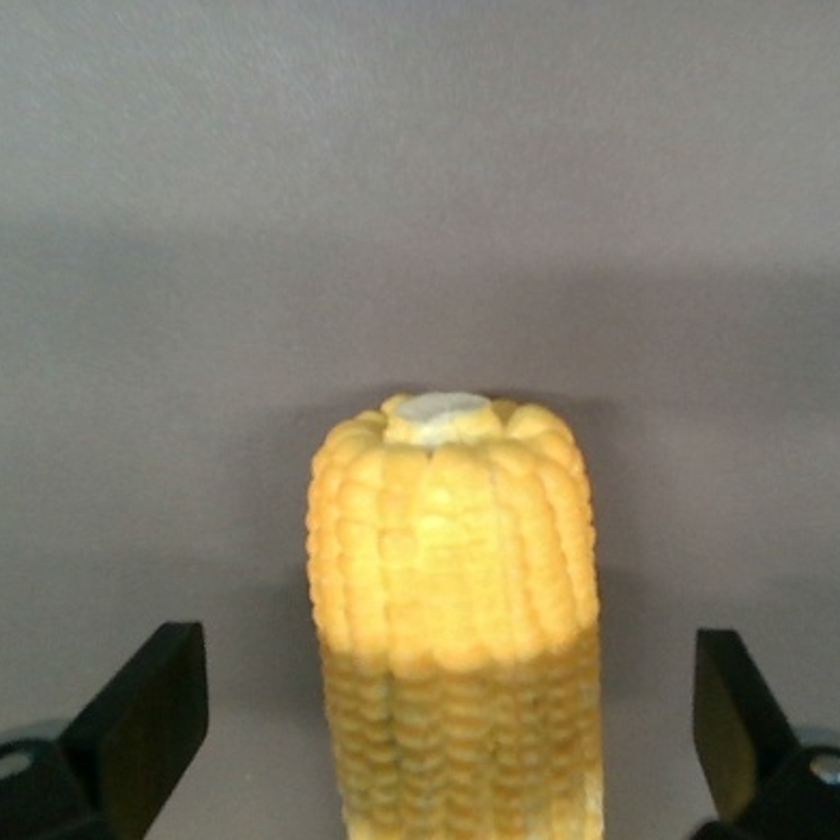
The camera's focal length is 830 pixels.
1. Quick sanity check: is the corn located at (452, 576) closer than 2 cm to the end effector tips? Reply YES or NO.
NO.
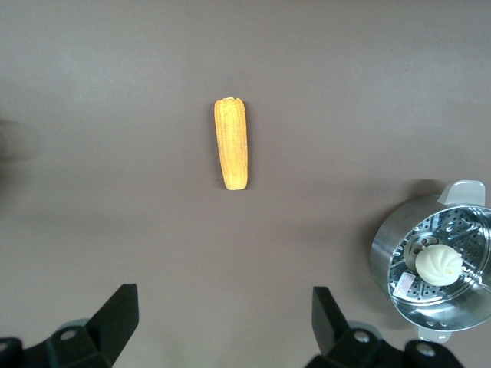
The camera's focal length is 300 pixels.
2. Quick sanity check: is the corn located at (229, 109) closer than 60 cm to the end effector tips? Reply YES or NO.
YES.
